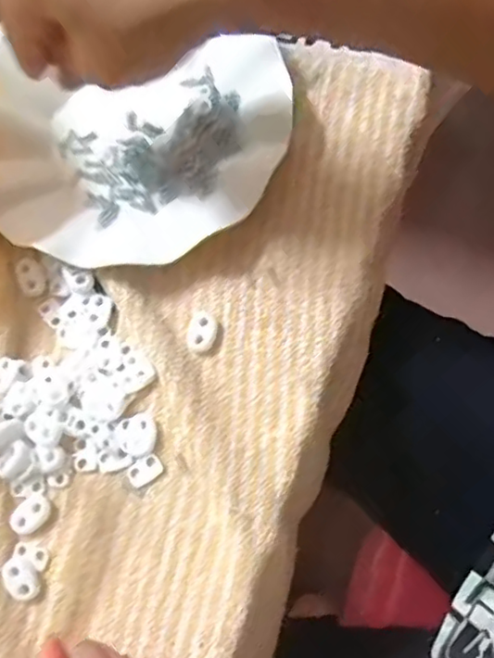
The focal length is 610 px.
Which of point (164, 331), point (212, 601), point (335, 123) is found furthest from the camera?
point (335, 123)

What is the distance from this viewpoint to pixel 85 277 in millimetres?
350

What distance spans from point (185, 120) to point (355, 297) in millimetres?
148

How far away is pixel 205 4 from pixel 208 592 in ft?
0.86

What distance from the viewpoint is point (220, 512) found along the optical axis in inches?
12.16

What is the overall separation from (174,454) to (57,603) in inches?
3.80

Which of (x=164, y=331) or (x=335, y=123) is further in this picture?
(x=335, y=123)

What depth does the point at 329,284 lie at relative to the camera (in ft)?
1.12

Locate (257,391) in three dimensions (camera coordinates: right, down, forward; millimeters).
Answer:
(6, 34, 328)

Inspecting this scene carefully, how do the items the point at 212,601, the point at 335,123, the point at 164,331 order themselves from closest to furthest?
the point at 212,601 → the point at 164,331 → the point at 335,123

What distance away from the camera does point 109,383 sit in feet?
1.08

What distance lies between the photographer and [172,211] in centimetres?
35.3

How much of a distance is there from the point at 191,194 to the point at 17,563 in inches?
8.70

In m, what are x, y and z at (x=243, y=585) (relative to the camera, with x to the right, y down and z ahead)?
(-0.002, 0.129, 0.300)

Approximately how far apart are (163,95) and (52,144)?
0.07 m

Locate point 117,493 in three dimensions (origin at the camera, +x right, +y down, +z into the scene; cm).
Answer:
(-6.9, 8.8, 32.1)

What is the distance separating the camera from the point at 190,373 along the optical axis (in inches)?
12.99

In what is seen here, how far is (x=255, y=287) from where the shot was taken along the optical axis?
34.6 cm

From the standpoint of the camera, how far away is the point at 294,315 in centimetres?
33.9

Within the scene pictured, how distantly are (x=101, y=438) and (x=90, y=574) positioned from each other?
70mm

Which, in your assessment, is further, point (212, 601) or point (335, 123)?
point (335, 123)

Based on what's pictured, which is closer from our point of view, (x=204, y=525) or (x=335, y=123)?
(x=204, y=525)

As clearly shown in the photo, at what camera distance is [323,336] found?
334 mm
